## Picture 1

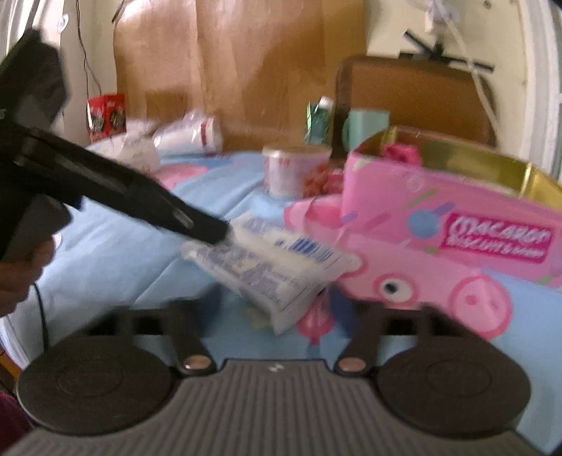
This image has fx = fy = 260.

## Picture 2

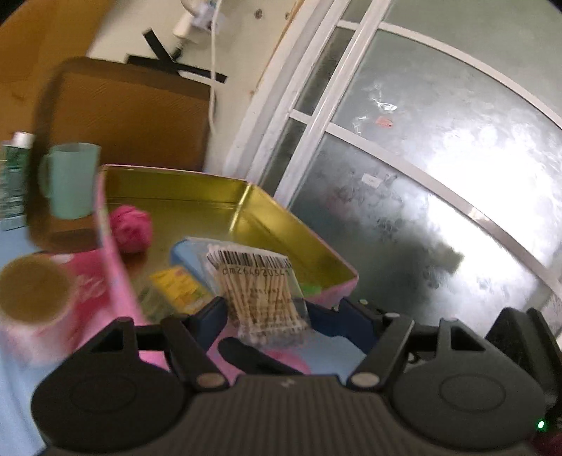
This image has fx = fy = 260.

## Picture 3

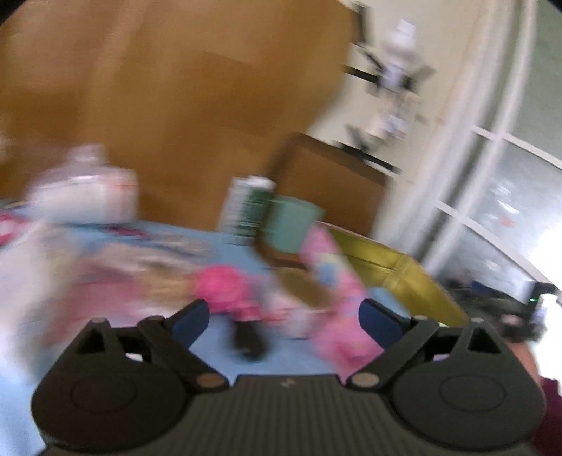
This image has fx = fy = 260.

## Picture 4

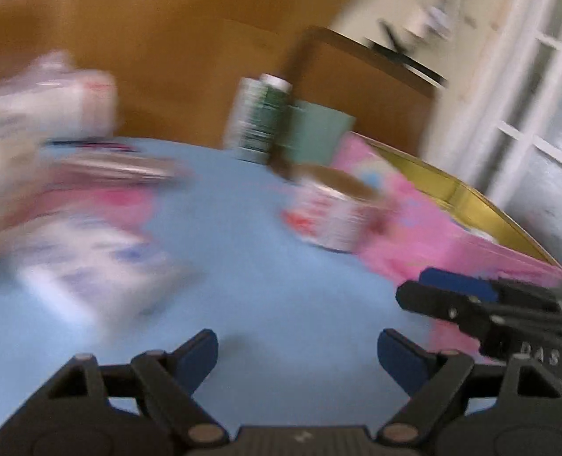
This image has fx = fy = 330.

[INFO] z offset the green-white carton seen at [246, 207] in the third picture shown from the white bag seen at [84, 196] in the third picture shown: 19 cm.
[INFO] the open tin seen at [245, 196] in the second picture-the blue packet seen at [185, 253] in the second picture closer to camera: The blue packet.
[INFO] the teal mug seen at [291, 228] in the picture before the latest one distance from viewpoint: 52 cm.
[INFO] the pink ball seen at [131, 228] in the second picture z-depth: 26 cm.
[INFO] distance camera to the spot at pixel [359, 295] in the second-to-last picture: 35 cm.
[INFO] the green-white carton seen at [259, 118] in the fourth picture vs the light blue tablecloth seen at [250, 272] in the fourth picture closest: The light blue tablecloth.
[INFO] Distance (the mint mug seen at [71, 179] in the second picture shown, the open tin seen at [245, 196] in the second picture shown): 34 cm.
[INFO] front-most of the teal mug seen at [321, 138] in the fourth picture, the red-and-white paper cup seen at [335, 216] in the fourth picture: The red-and-white paper cup.
